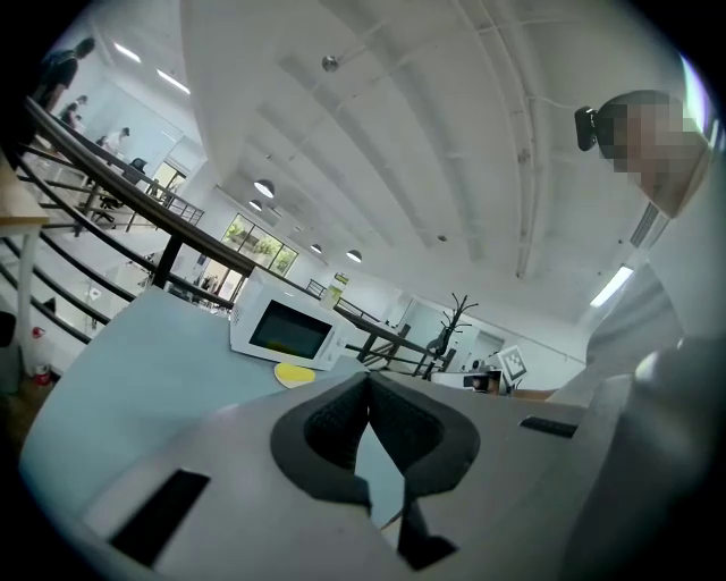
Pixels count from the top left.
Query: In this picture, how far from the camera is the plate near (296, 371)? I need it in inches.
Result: 21.6 in
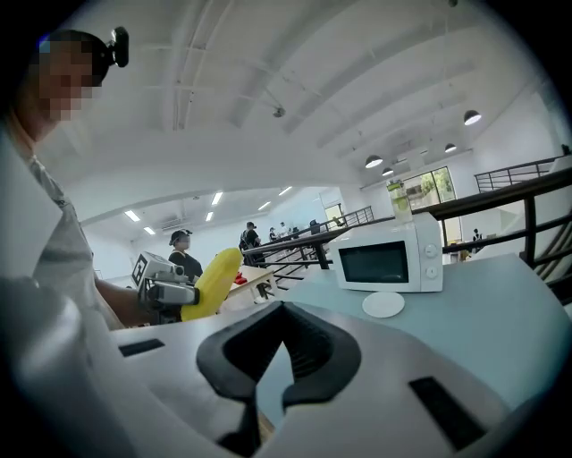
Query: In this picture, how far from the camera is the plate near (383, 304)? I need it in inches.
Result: 15.1 in
